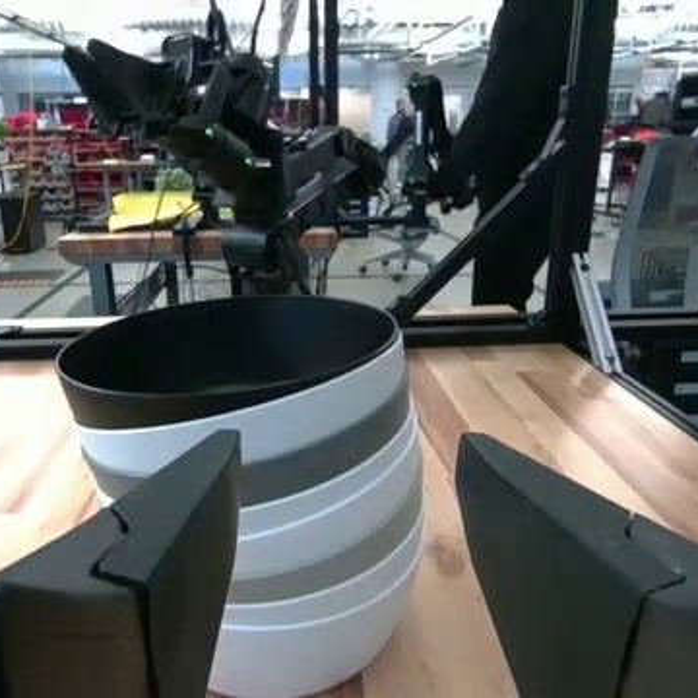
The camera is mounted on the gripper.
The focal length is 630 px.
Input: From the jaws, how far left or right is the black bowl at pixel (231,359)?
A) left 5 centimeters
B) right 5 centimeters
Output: A)
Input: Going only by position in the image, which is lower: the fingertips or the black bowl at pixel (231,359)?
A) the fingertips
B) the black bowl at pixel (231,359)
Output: A)
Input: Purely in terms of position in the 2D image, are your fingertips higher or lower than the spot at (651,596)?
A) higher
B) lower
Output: A)
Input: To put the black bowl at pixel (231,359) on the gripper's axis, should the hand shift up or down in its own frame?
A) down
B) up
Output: A)
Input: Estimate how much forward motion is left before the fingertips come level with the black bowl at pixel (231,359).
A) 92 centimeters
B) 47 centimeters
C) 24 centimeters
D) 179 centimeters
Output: C)
